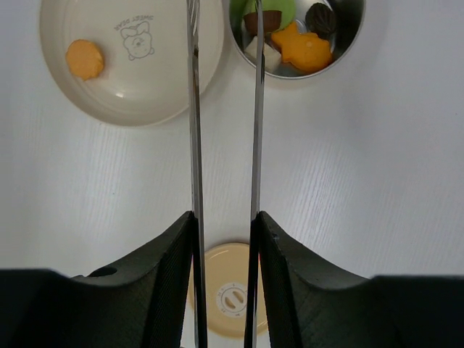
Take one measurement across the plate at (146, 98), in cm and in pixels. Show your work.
Real size ≈ 15.1 cm
Edges: (46, 63), (187, 63)
Apparent size = 187 - 46 = 141 px
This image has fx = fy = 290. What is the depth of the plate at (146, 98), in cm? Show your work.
Depth = focal length · real size / apparent size = 290 · 15.1 / 141 = 31.1 cm
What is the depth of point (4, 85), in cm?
33.3
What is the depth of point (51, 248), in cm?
35.6
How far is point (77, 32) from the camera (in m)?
0.311
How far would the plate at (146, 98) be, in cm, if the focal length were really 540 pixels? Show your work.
Depth = focal length · real size / apparent size = 540 · 15.1 / 141 = 57.8 cm
